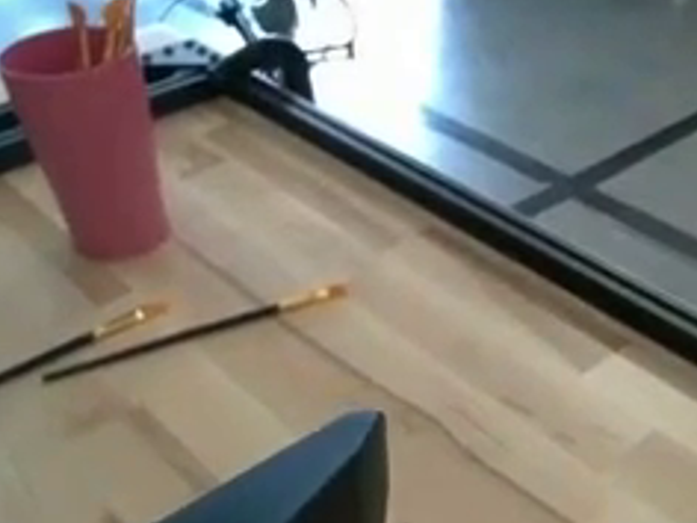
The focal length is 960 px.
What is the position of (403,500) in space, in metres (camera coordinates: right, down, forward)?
(0.027, 0.113, 0.456)

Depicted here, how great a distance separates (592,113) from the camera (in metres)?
2.539

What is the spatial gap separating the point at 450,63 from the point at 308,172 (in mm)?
2256

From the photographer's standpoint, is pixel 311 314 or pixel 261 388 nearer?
pixel 261 388

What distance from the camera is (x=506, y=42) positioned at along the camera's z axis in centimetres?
297.6

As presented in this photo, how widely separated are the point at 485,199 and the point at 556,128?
6.367 feet

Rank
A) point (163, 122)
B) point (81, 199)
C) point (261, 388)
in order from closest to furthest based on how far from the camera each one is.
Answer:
point (261, 388) → point (81, 199) → point (163, 122)

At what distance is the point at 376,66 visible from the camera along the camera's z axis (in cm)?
291.4

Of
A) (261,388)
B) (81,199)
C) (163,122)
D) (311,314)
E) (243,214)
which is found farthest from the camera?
(163,122)

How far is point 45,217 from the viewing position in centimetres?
70.7

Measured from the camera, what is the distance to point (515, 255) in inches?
23.66

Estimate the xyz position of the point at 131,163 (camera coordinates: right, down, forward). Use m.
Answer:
(-0.126, -0.059, 0.625)

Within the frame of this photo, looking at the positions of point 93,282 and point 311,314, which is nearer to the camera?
point 311,314

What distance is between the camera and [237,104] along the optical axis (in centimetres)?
82.5

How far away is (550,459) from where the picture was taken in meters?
0.462

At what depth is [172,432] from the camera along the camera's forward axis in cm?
51.5

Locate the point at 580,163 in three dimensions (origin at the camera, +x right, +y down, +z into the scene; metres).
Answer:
(0.576, -0.244, 2.339)

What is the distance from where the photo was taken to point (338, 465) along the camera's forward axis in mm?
90

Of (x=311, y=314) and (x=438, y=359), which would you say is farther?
(x=311, y=314)

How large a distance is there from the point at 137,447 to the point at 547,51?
260.7 centimetres

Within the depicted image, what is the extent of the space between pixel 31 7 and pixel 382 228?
3.057m

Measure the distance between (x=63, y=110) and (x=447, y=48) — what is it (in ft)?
8.173

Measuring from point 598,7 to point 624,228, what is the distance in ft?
4.429
